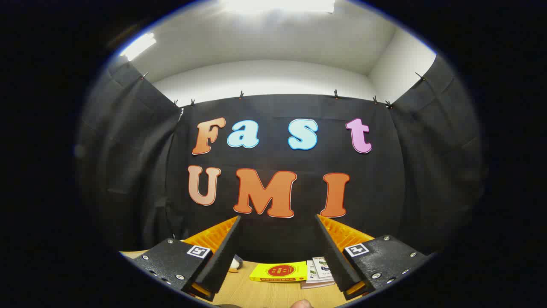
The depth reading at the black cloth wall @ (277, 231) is 27.9 in.
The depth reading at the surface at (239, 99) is 42.6 in.
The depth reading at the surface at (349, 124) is 33.4 in.
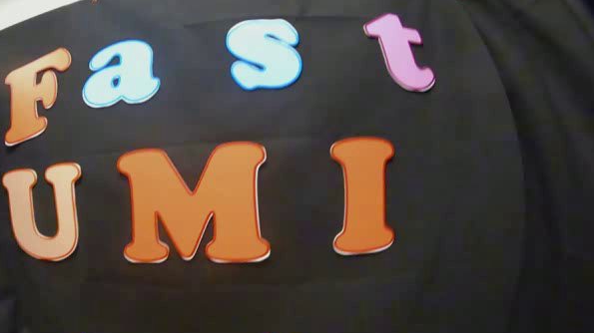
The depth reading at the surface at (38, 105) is 30.3 in.
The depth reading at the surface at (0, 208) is 28.2 in.
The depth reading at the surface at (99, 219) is 28.5 in.
